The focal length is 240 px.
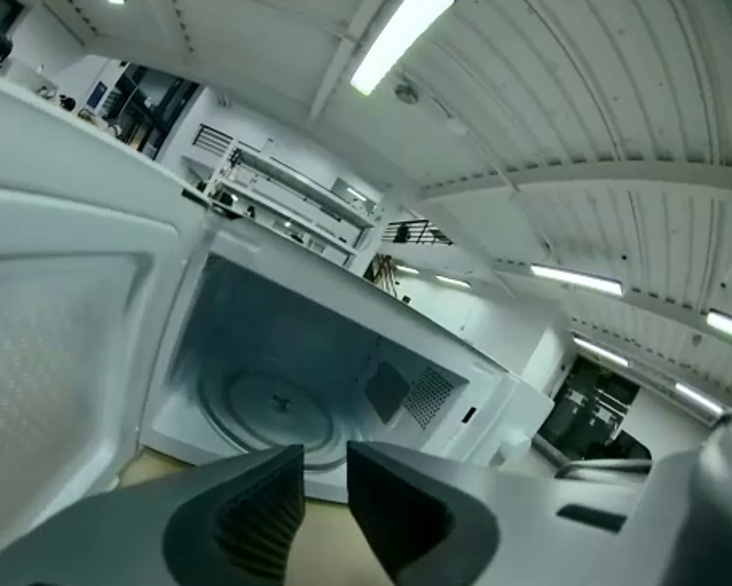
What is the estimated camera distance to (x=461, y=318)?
5.595 meters

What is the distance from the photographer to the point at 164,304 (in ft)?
0.413

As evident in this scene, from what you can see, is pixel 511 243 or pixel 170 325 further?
pixel 511 243

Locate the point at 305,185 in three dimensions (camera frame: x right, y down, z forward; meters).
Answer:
(-0.651, -1.240, 2.619)

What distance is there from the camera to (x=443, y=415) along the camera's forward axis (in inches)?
10.06

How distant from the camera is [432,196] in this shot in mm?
3464

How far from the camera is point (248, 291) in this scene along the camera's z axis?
1.307 ft

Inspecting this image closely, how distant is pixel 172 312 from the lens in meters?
0.144

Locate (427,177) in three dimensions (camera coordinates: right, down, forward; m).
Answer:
(0.900, -1.649, 3.362)

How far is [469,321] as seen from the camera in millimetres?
5580

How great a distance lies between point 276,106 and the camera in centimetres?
268.0

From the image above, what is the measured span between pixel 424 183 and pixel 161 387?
13.043 feet

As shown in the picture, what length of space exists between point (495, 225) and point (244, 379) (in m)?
4.006

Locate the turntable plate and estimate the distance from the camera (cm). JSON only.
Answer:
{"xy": [280, 405], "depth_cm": 31.7}

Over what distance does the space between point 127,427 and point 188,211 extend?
0.171 metres

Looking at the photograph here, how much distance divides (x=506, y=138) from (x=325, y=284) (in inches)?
105.99

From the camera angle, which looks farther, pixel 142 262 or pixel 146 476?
pixel 146 476

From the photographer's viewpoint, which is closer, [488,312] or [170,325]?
[170,325]
